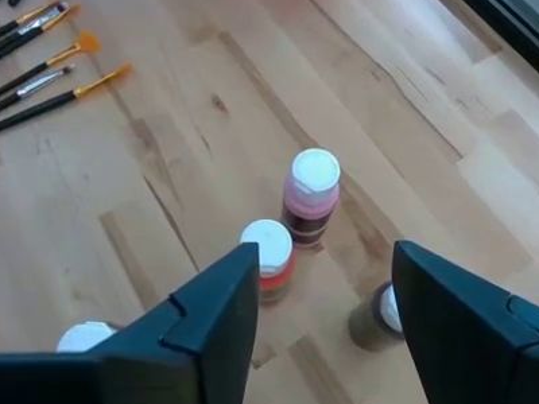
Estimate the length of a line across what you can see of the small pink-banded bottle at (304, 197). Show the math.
True size ≈ 3.2 cm
Opposite edges: (283, 195), (337, 200)
Size in pixels = √((337 − 283)² + (200 − 195)²) = 54 px
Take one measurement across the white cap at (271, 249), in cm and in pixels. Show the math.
True size ≈ 2.9 cm
Opposite edges: (255, 221), (283, 268)
Size in pixels = √((283 − 255)² + (268 − 221)²) = 55 px
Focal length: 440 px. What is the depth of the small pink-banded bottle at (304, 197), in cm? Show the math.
Depth = focal length × true size / size in pixels = 440 × 3.2 / 54 = 26.1 cm
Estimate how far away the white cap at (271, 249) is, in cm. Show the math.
Depth = focal length × true size / size in pixels = 440 × 2.9 / 55 = 23.2 cm
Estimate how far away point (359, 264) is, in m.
0.32
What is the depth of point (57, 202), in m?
0.33
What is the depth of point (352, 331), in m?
0.30
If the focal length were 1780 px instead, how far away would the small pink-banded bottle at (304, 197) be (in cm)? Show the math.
Depth = focal length × true size / size in pixels = 1780 × 3.2 / 54 = 105.5 cm
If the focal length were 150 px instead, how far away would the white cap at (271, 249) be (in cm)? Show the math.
Depth = focal length × true size / size in pixels = 150 × 2.9 / 55 = 7.9 cm
